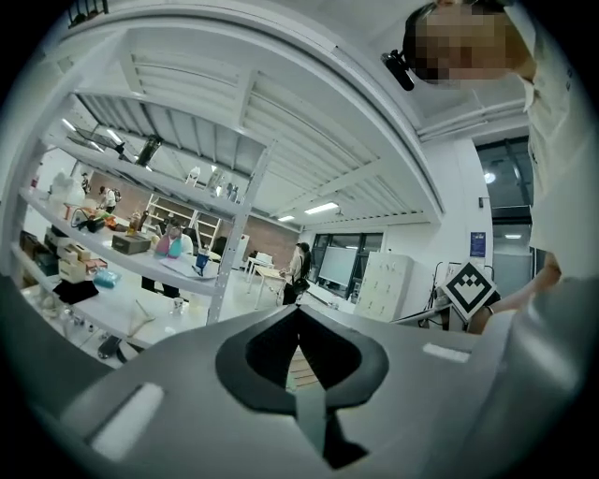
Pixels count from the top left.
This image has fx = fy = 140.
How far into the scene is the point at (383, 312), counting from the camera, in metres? 2.41 meters
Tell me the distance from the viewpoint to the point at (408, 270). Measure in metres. 2.42 meters
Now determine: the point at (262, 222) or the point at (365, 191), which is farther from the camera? The point at (262, 222)
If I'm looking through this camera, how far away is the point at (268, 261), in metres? 4.87 meters
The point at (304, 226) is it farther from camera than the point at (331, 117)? Yes
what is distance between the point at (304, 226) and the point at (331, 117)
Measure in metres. 4.50 meters
